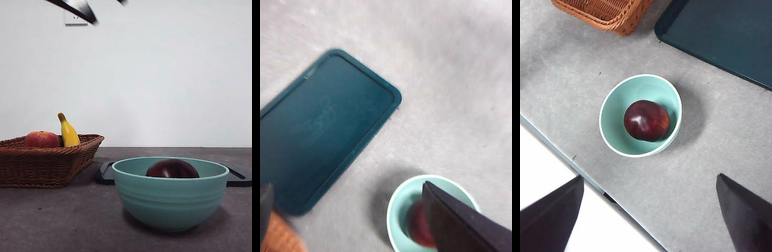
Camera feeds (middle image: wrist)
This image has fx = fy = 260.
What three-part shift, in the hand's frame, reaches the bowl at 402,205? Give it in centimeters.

The fingertips need to go 7.6 cm to the right, 16.5 cm down and 20.8 cm forward.

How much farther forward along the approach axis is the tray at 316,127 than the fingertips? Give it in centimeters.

Roughly 28.5 cm.

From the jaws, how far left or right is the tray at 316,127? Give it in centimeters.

About 5.3 cm to the left.

